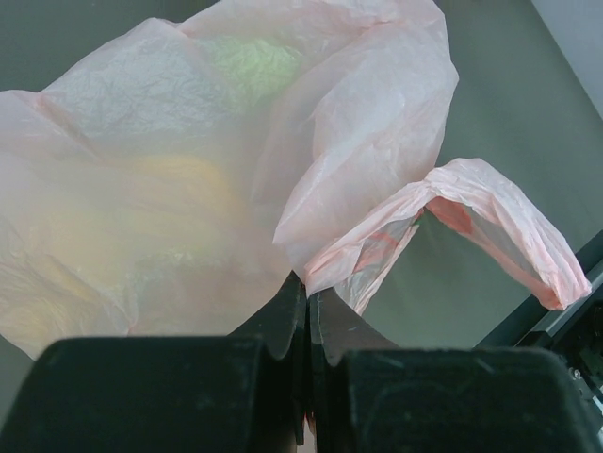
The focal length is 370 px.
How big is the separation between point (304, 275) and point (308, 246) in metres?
0.02

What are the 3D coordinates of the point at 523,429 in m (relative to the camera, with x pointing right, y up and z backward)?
(0.018, -0.017, -0.030)

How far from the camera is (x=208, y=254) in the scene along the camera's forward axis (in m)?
0.27

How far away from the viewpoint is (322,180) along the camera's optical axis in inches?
6.14

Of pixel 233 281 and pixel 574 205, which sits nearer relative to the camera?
pixel 233 281

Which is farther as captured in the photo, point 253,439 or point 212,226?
point 212,226

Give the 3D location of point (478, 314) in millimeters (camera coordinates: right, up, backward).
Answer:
(181, -92, -385)

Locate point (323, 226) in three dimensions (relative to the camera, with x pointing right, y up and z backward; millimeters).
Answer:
(7, 0, -154)

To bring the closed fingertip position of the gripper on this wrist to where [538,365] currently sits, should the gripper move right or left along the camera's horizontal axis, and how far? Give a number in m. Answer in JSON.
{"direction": "right", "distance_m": 0.020}

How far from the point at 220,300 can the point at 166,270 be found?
44 millimetres

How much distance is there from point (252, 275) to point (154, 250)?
0.236 ft

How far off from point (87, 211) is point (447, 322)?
33.2 cm

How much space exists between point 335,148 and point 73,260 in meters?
0.19

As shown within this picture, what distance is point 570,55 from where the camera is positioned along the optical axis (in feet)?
1.90

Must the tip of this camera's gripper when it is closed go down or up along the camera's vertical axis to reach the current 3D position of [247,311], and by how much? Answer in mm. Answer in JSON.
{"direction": "down", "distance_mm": 44}

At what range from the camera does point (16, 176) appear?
23.4 centimetres

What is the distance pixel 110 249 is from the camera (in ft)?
0.83

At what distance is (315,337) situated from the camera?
8.2 centimetres

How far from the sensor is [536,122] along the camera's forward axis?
49.8cm

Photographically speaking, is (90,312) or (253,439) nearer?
(253,439)

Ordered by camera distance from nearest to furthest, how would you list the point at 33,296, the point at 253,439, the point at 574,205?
the point at 253,439, the point at 33,296, the point at 574,205

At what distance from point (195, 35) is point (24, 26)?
0.15 meters

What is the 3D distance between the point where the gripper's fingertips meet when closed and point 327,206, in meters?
0.03

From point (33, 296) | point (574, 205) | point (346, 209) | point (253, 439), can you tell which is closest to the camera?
point (253, 439)

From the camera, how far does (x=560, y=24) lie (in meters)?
0.58

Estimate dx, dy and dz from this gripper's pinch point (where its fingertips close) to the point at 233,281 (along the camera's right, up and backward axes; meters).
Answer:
(-0.055, -0.022, -0.124)

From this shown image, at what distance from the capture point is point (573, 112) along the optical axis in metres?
0.54
